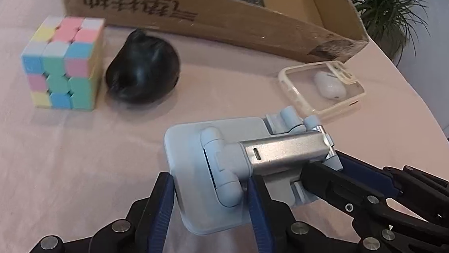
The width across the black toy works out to 52 mm.
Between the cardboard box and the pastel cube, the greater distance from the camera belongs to the cardboard box.
